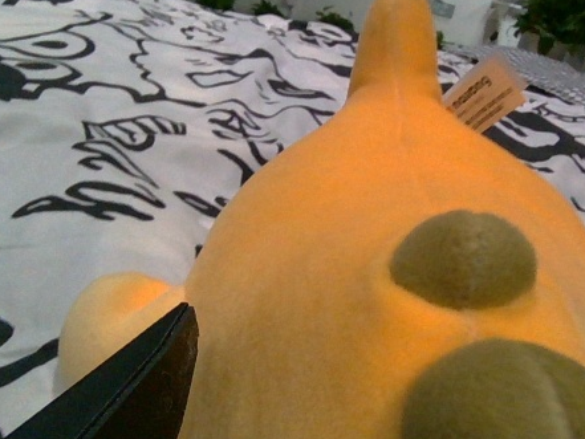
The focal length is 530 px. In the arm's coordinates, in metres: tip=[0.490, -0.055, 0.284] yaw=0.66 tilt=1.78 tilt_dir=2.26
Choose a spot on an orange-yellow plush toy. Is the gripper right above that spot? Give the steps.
Orange-yellow plush toy: at (414, 313)
Spot straight below the gripper: (407, 324)
Gap right in the image ≈ -0.002 m
Gap up in the image ≈ -0.016 m (measured parallel to the ground, though from here the point appears above the landing spot)
Image right, in the arm's axes = (cos(yaw), sin(yaw)) = (cos(0.66), sin(0.66)) = (0.790, 0.613)
Image up, in the arm's axes = (-sin(yaw), cos(yaw)) = (-0.613, 0.790)
Move = gap right · image right + gap up · image up = -0.002 · (0.790, 0.613) + (-0.016) · (-0.613, 0.790) = (0.008, -0.014) m
New position = tip + move = (0.490, -0.055) + (0.008, -0.014) = (0.498, -0.069) m
Distance to move = √(0.008² + (-0.014)²) = 0.016 m
Lined up (within 0.02 m)? 0.016 < 0.02, so yes
